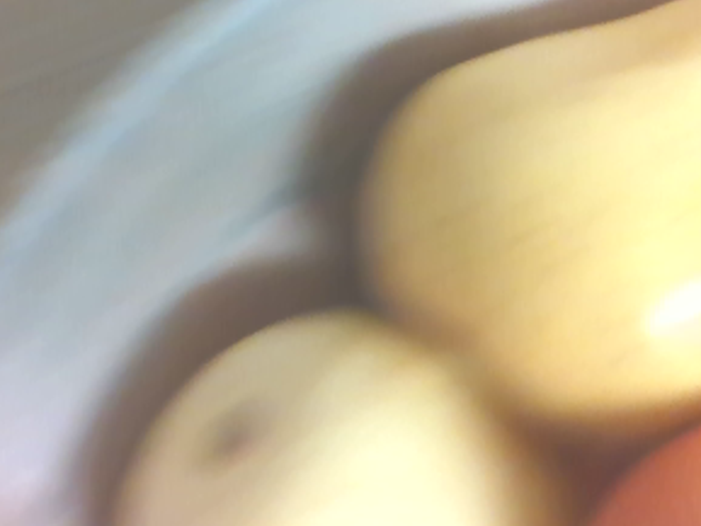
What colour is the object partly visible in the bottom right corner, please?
It is reddish-orange.
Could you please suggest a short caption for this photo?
Blurry close-up of rounded yellow objects
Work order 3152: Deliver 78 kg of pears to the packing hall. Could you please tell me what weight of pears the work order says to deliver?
The work order says to deliver 78 kg of pears.
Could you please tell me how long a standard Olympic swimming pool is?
50 metres
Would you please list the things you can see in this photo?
There are two rounded yellow objects, part of a reddish-orange object, and a pale, curved-edged surface beneath them.
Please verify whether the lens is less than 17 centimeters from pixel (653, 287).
no
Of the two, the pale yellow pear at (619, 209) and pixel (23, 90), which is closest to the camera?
the pale yellow pear at (619, 209)
